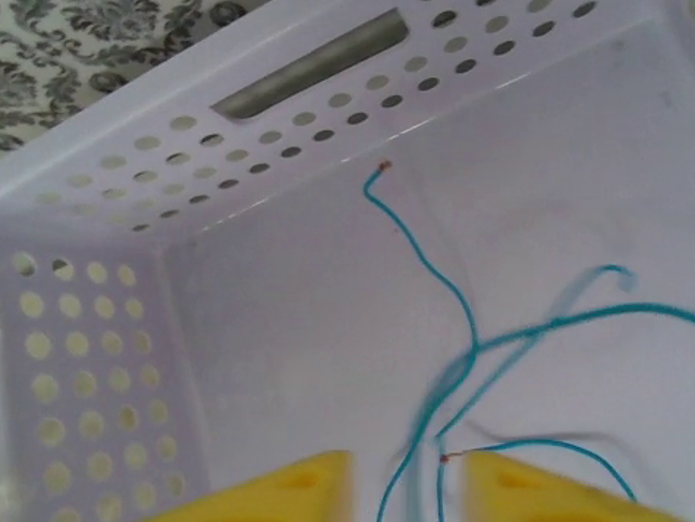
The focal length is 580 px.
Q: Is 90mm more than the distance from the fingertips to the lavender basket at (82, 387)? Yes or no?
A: no
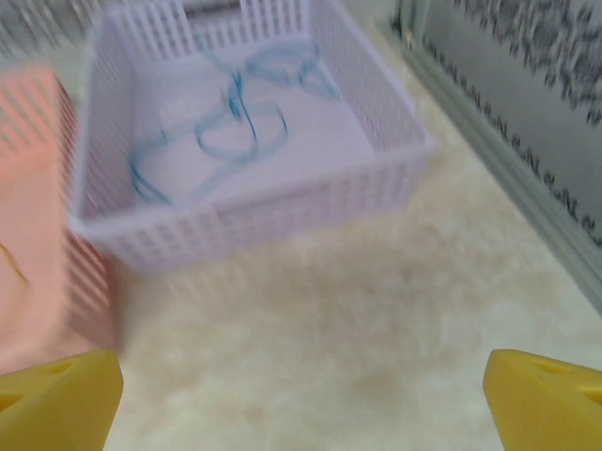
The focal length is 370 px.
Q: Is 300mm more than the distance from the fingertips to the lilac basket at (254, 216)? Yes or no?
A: yes
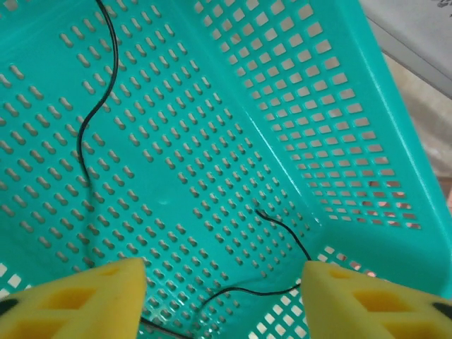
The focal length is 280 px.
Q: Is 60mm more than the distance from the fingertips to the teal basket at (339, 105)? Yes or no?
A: no
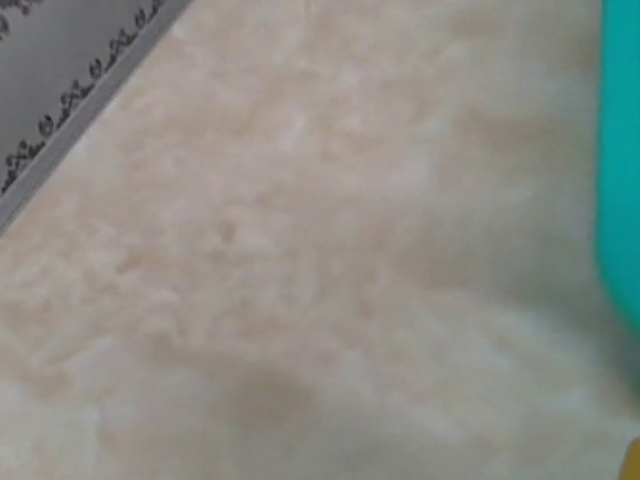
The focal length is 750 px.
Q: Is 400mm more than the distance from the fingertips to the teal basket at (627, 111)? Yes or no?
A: yes
